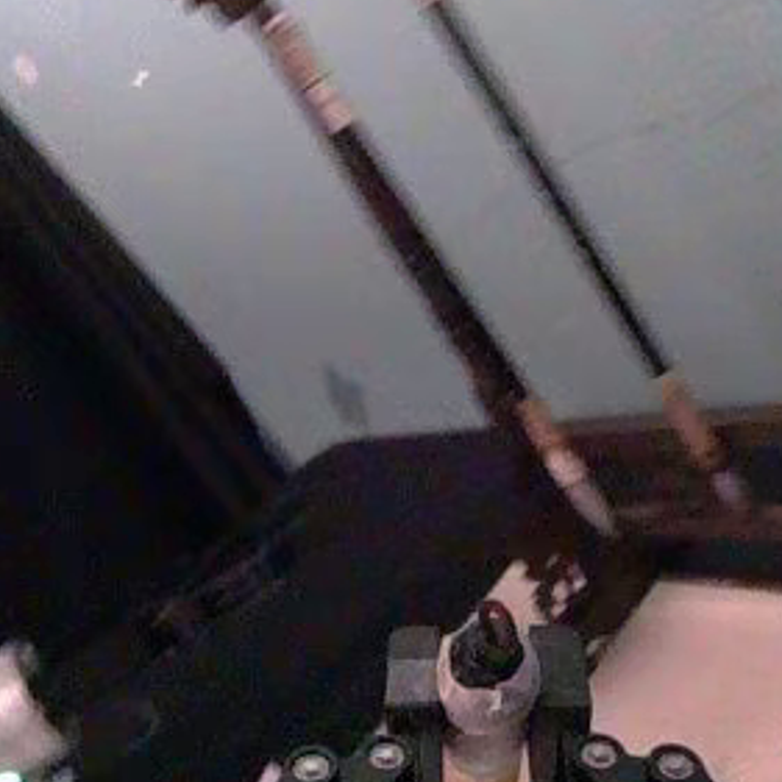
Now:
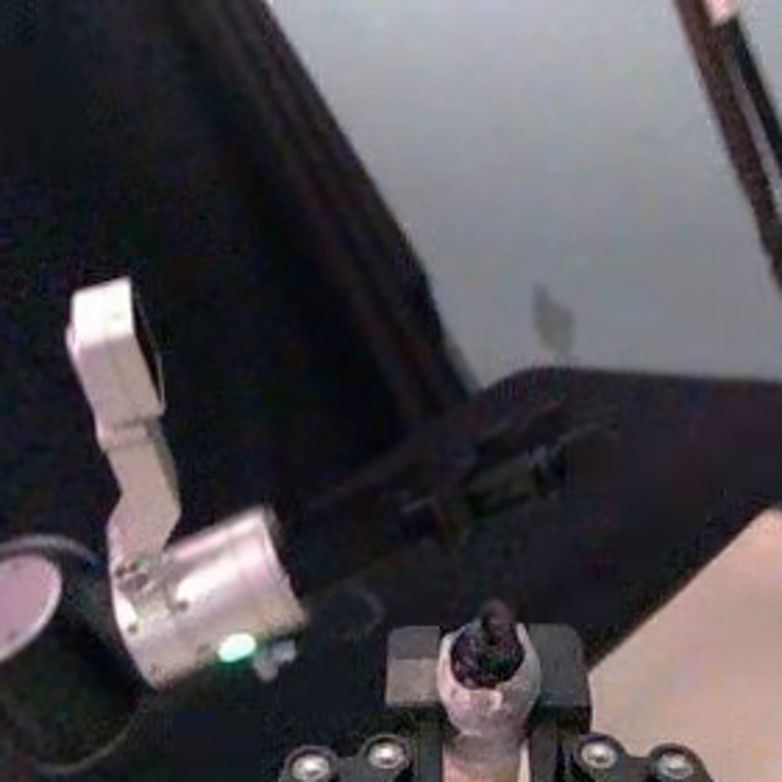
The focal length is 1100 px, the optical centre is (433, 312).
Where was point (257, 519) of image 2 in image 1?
[7, 656]
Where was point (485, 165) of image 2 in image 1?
[253, 258]
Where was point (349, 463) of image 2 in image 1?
[179, 566]
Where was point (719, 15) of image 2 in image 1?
[337, 124]
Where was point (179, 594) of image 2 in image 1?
out of view
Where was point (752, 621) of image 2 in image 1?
hidden
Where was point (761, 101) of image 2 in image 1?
[393, 194]
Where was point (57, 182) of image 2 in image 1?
out of view
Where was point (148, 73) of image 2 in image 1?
out of view
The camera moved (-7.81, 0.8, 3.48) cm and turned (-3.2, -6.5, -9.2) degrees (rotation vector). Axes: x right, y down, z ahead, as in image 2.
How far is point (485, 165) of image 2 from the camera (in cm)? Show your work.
Match in image 1: (253, 258)
Lens distortion: small
With the camera's turn undone = (253, 258) rotated by (3.2, 6.5, 9.2) degrees = (394, 179)
Disparity in x = 394 - 485 = -91 px
Pixels from centre = 394 - 433 = -39 px
Depth = (focal length · move right - pixels from centre · move ahead) / disparity = (1100 · (-7.81) - (-39) · 3.48) / (-91) = (-8591 - (-135.72)) / (-91) = -8455.28 / (-91) = 92.9 cm
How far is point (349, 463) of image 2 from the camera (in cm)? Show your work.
Match in image 1: (179, 566)
Lens distortion: small
With the camera's turn undone = (179, 566) rotated by (3.2, 6.5, 9.2) degrees = (278, 465)
Disparity in x = 278 - 349 = -71 px
Pixels from centre = 278 - 433 = -155 px
Depth = (focal length · move right - pixels from centre · move ahead) / disparity = (1100 · (-7.81) - (-155) · 3.48) / (-71) = (-8591 - (-539.4)) / (-71) = -8051.6 / (-71) = 113.4 cm
